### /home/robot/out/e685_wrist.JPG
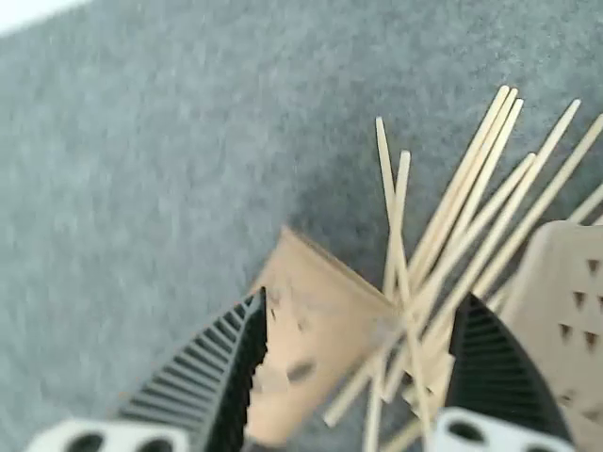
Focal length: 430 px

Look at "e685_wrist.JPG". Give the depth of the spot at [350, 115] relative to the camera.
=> Approx. 21.9 cm.
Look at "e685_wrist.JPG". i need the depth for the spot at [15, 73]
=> Approx. 25.4 cm.
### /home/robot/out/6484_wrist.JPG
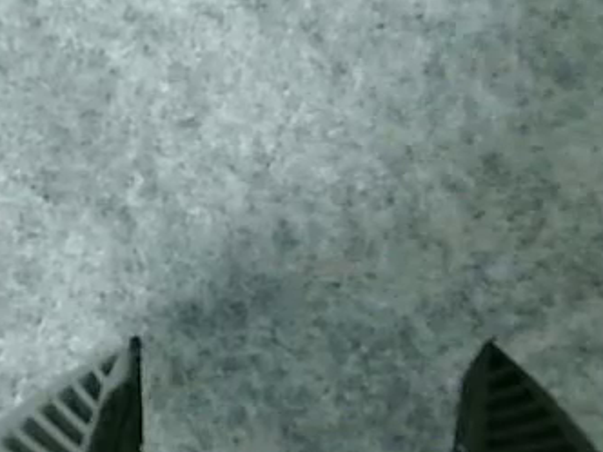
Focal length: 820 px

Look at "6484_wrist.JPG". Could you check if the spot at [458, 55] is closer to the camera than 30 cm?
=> Yes.
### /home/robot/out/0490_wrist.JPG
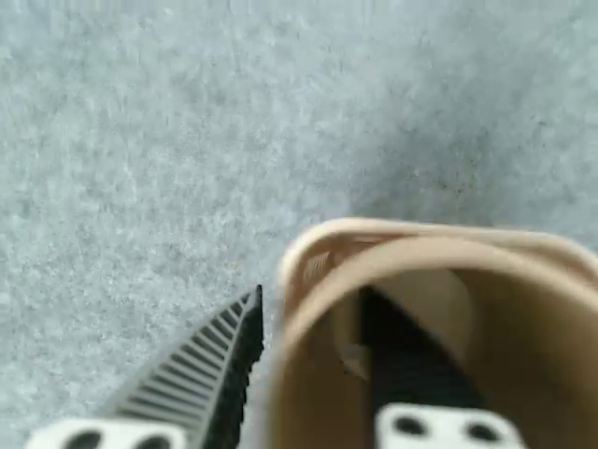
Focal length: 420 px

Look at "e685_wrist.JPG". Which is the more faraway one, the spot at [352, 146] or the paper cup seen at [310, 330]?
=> The spot at [352, 146].
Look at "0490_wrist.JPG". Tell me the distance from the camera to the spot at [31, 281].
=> Approx. 25.3 cm.
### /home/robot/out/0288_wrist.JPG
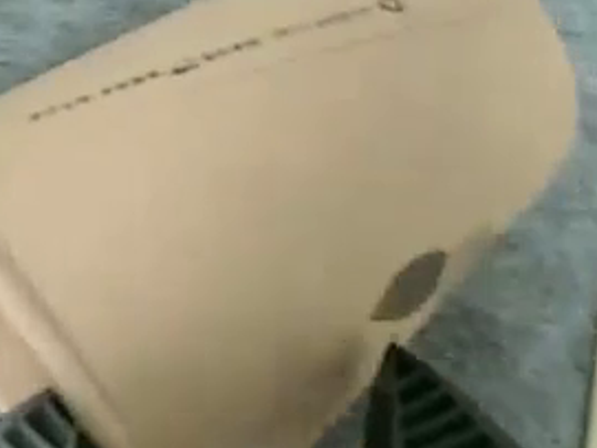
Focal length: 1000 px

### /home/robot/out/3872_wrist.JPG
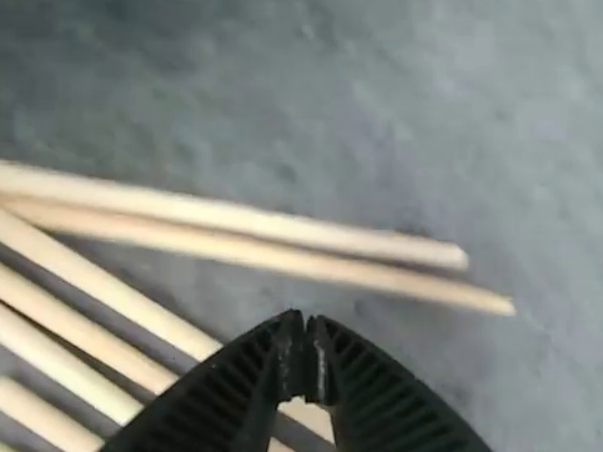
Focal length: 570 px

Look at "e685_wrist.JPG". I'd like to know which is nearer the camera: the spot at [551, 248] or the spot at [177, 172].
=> The spot at [551, 248].
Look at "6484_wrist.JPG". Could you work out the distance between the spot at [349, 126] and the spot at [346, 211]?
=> Approx. 1.5 cm.
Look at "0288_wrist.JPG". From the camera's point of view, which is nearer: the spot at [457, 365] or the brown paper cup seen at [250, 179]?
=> The brown paper cup seen at [250, 179].
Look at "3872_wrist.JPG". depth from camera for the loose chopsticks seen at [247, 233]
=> Approx. 15.0 cm.
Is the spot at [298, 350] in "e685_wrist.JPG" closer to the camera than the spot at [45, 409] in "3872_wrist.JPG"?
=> No.
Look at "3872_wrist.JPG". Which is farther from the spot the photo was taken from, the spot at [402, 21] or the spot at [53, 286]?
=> The spot at [402, 21].
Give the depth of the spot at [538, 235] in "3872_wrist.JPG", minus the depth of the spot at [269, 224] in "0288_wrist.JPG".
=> 6.2 cm.
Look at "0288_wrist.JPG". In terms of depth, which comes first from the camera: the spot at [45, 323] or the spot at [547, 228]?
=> The spot at [45, 323].
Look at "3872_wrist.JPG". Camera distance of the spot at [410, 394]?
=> Approx. 10.2 cm.
